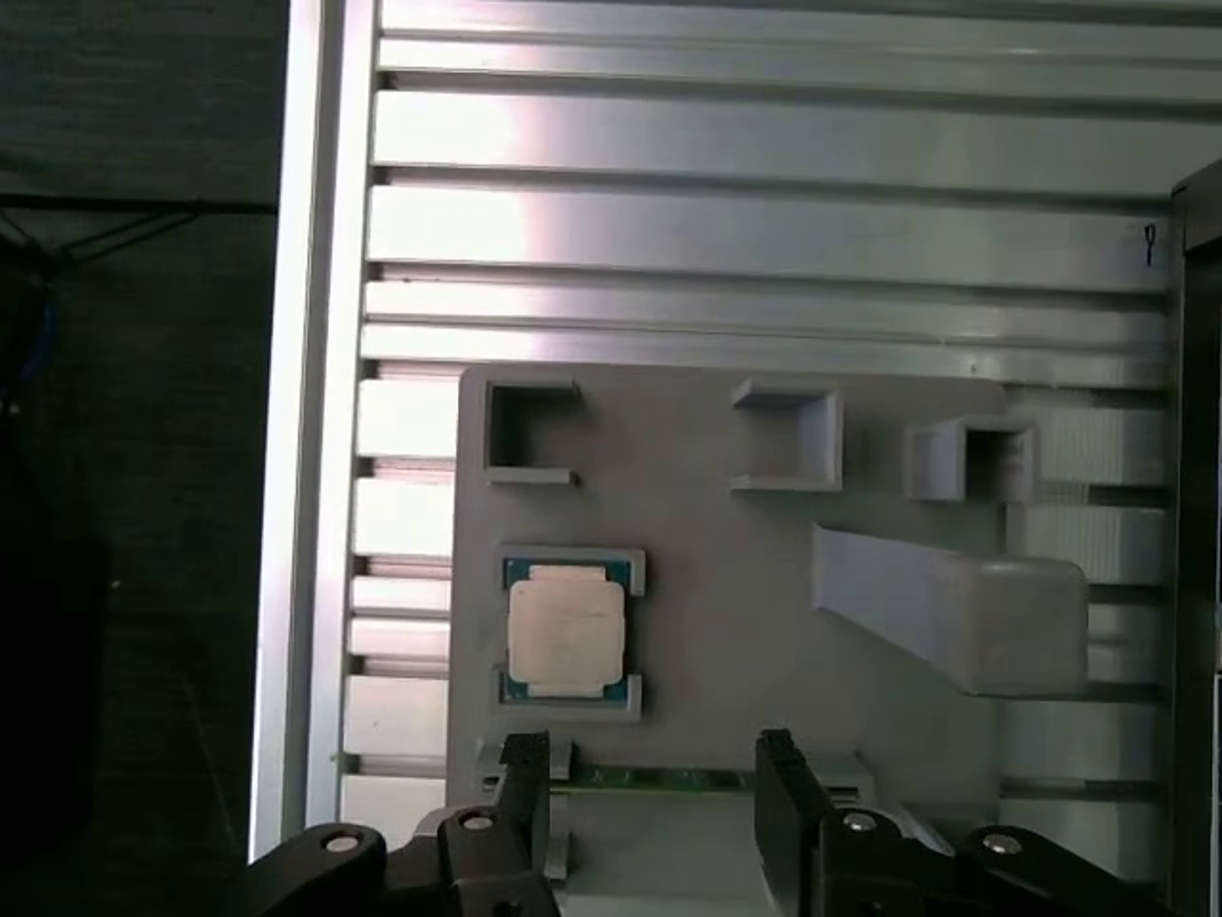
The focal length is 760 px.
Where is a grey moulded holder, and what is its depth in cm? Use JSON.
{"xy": [961, 459], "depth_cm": 26.0}
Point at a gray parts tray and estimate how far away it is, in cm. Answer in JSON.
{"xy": [732, 654], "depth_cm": 29.7}
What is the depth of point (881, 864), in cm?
10.0
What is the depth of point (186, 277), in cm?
116.4
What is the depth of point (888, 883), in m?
0.095
